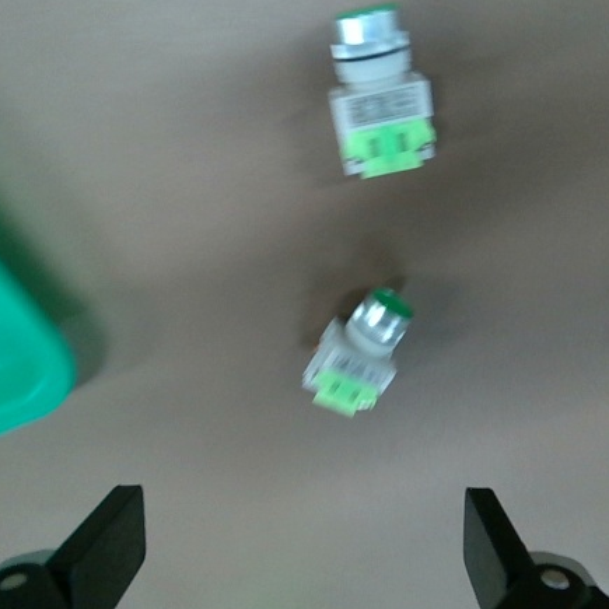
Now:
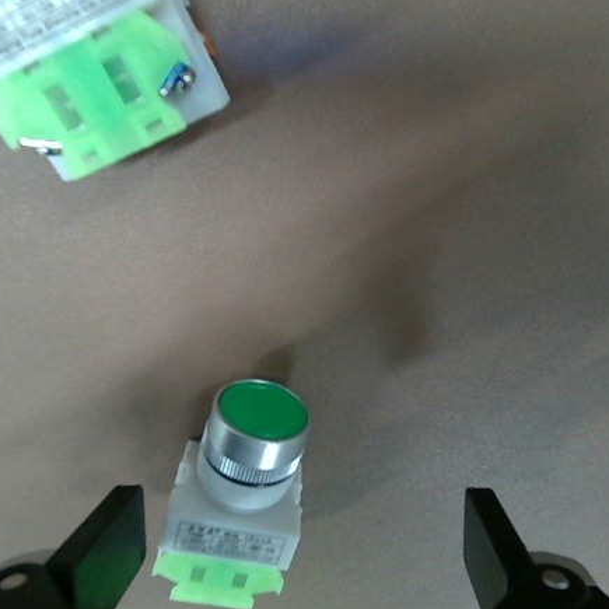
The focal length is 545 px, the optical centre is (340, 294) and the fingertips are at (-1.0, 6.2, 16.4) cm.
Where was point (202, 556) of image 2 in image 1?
[339, 377]
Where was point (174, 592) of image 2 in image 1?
[315, 399]
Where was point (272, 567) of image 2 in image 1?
[373, 392]
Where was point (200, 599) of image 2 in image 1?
[327, 406]
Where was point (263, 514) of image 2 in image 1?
[377, 359]
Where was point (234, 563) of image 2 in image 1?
[354, 385]
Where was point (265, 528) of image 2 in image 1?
[377, 366]
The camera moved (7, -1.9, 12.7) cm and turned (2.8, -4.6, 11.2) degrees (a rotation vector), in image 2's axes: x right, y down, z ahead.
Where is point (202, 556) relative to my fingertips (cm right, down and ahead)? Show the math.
Match in image 1: (339, 377)
Lens distortion: small
With the camera's turn undone = (339, 377) rotated by (-2.8, 4.6, -11.2) degrees = (402, 399)
Parallax in x = 402 - 202 = 200 px
Pixels from centre = 402 - 340 = 62 px
Depth = (focal length · move right - pixels from centre · move ahead) / parallax = (545 · 7 - 62 · 12.7) / 200 = (3815 - 787.4) / 200 = 3027.6 / 200 = 15.1 cm
Right of the camera = (x - centre x) · depth / focal length = (202 - 340) · 15.1 / 545 = -3.8 cm
Down from the camera = (y - centre y) · depth / focal length = (556 - 294) · 15.1 / 545 = 7.3 cm
From the fingertips = (right, down, depth) - fingertips = (-3.8, 7.3, 15.1) - (-1.0, 6.2, 16.4) = (-2.8, 1.1, -1.3) cm
Is that point where the fingertips would close? maybe
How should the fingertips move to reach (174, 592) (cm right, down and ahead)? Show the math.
Match in image 1: (315, 399)
Lens distortion: small
With the camera's turn undone = (315, 399) rotated by (-2.8, 4.6, -11.2) degrees = (382, 425)
Parallax in x = 382 - 174 = 208 px
Pixels from centre = 382 - 340 = 42 px
Depth = (focal length · move right - pixels from centre · move ahead) / parallax = (545 · 7 - 42 · 12.7) / 208 = (3815 - 533.4) / 208 = 3281.6 / 208 = 15.8 cm
Right of the camera ≈ -4.9 cm
Down from the camera ≈ 8.8 cm
From the fingertips = (right, down, depth) - fingertips = (-4.9, 8.8, 15.8) - (-1.0, 6.2, 16.4) = (-3.9, 2.6, -0.6) cm
Is that point where the fingertips would close? no
